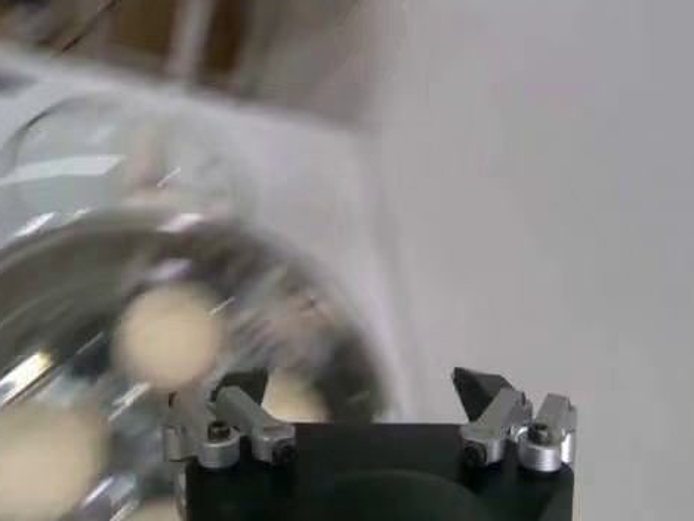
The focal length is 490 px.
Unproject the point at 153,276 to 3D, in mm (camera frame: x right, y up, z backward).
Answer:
(-159, -13, -394)

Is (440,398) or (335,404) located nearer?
(335,404)

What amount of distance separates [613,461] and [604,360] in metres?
0.080

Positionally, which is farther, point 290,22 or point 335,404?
point 290,22

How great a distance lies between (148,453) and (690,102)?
47.4cm

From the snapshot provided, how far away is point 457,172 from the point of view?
2.043 feet

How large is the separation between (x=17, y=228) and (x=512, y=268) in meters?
0.537

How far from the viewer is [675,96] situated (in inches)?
14.98

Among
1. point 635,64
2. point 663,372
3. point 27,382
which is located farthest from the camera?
point 635,64

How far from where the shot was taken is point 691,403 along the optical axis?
0.345 metres

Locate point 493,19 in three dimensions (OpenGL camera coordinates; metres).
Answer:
(0.180, 0.295, -0.596)

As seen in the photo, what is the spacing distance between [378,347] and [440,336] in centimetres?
8.0

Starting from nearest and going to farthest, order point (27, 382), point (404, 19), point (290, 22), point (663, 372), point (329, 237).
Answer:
1. point (27, 382)
2. point (663, 372)
3. point (329, 237)
4. point (404, 19)
5. point (290, 22)

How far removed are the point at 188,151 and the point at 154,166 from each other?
98 millimetres

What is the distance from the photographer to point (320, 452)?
15.1 centimetres

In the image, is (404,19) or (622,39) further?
(404,19)

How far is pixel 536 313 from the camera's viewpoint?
0.480 m

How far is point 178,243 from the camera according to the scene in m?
0.390

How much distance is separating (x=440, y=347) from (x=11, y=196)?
0.531 m

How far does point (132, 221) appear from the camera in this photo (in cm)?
34.8

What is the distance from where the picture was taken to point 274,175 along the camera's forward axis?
0.700 metres

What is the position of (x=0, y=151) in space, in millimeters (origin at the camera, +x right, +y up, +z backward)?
(-404, 127, -554)

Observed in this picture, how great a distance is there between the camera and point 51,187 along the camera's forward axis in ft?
1.824
